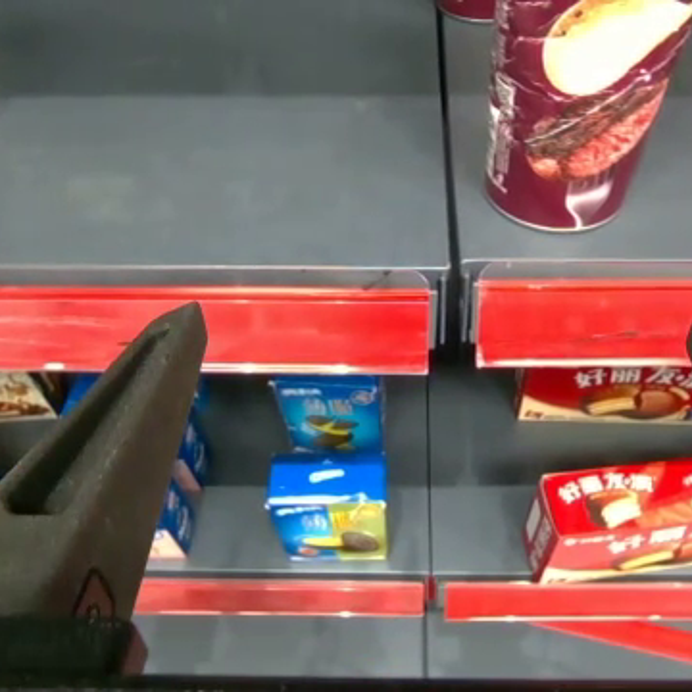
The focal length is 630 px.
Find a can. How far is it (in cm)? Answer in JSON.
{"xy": [587, 54], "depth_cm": 23.1}
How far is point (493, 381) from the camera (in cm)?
63.9
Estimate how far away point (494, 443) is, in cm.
59.5
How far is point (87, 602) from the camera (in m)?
0.074
